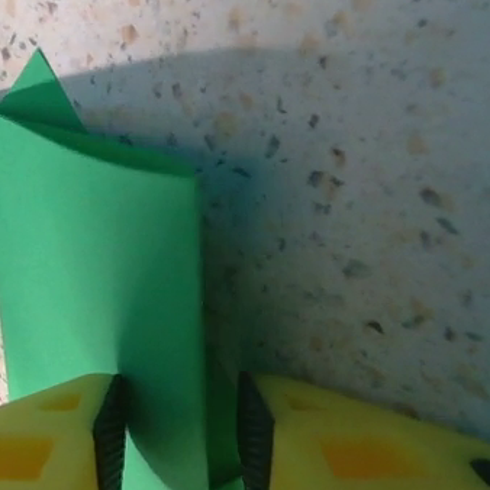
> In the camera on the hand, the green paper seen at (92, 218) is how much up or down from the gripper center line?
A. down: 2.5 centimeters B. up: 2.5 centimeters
B
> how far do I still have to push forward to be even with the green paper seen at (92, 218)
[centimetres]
1.8 centimeters.
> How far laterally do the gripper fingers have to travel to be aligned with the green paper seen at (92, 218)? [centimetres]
Left: 1.5 centimeters.
